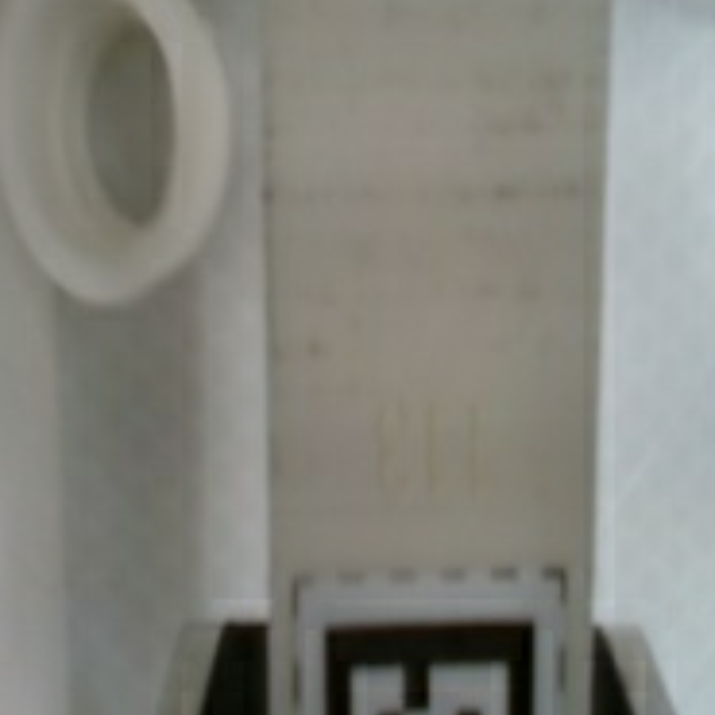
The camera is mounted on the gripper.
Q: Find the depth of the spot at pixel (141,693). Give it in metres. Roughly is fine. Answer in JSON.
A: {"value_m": 0.15}
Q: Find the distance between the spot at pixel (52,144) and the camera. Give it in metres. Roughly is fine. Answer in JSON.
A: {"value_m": 0.13}
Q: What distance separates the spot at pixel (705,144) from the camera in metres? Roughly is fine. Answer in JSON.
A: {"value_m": 0.13}
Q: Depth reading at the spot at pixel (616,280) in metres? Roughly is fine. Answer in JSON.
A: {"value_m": 0.14}
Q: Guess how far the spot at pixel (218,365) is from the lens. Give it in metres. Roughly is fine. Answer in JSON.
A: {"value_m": 0.14}
